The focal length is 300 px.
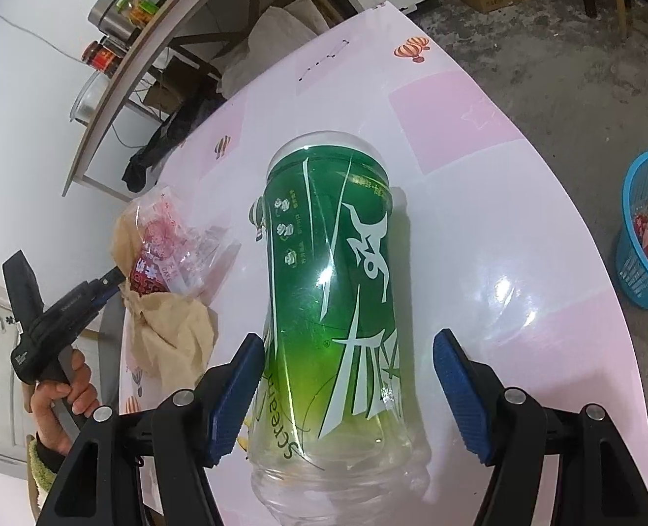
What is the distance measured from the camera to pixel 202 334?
25.9 cm

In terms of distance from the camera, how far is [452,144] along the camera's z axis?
0.17 m

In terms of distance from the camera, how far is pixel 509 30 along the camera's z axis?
2.299 ft

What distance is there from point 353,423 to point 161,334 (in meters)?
0.25

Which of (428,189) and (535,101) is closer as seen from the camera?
(428,189)

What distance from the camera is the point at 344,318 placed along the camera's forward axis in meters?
0.11

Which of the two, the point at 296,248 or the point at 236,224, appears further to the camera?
the point at 236,224

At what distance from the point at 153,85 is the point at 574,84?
1852 millimetres

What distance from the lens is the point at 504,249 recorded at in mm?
134

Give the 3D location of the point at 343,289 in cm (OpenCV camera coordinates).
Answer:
(0.7, 1.0, 11.4)

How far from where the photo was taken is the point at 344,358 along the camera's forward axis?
10.6cm

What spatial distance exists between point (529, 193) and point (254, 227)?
0.22 metres

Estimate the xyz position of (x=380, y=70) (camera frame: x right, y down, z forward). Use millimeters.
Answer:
(51, -187, 248)

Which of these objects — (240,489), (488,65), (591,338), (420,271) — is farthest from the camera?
(488,65)

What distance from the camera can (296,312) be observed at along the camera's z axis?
11.3cm

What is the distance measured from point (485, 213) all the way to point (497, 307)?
0.05 metres

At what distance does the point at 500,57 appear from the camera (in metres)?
0.70

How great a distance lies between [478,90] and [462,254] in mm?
133

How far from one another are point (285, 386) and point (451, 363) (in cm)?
6.0

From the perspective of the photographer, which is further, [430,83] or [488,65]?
[488,65]

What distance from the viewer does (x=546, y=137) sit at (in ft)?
1.82

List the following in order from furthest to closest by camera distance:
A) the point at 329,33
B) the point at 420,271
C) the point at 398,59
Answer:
1. the point at 329,33
2. the point at 398,59
3. the point at 420,271

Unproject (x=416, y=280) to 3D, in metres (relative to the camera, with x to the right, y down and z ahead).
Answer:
(0.051, 0.010, 0.160)
